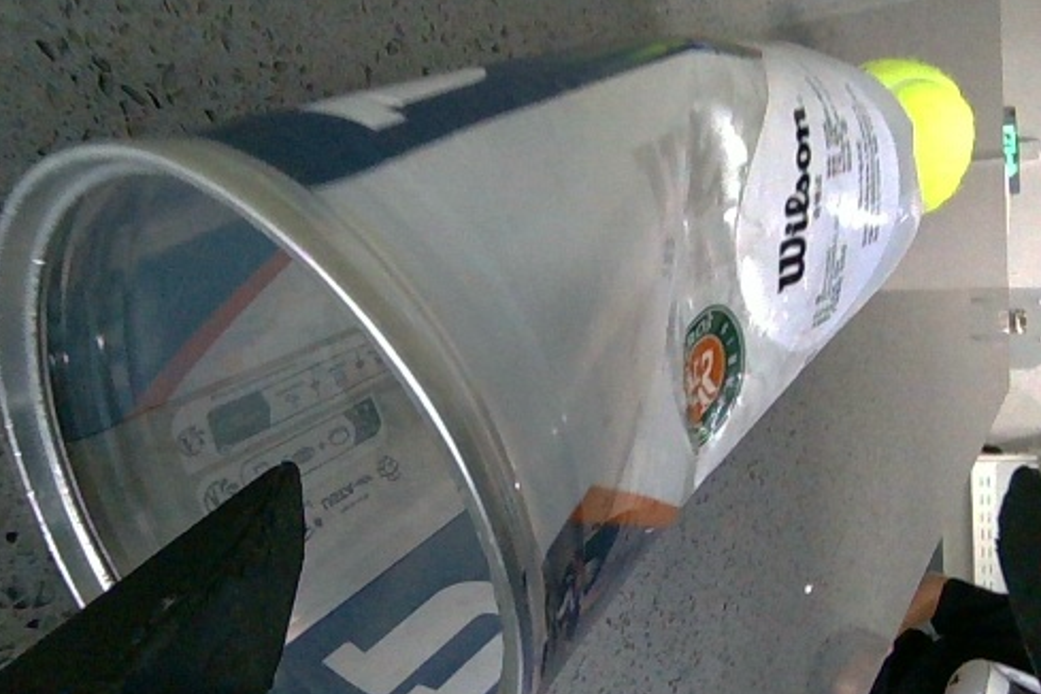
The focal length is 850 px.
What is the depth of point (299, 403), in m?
0.138
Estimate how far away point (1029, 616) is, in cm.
9.4
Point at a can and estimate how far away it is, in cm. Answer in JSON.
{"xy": [503, 299], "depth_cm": 8.5}
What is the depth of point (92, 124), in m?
0.111
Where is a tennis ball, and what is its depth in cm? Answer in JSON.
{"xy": [937, 109], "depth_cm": 32.7}
